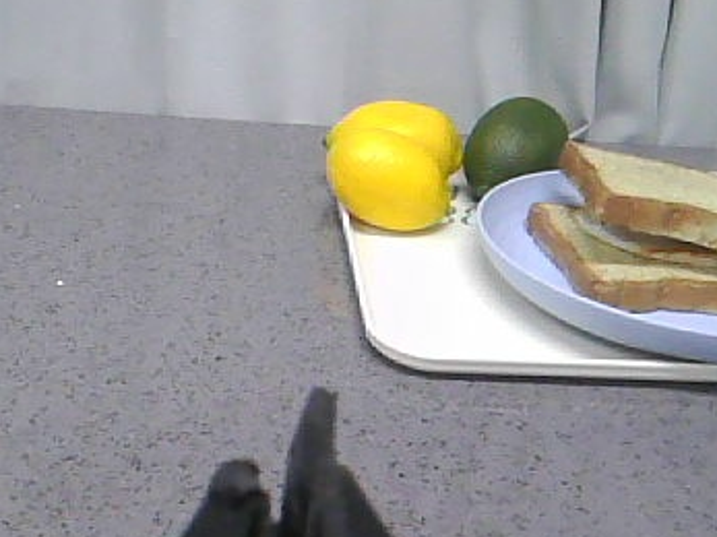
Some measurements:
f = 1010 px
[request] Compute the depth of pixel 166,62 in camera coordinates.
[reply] ~78.7 cm
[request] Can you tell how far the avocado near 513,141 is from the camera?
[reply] ~67.7 cm
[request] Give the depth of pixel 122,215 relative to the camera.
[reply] ~63.4 cm
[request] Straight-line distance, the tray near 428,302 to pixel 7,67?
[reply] ~40.2 cm
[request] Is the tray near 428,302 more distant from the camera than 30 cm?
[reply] yes
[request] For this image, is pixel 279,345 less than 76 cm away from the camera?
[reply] yes
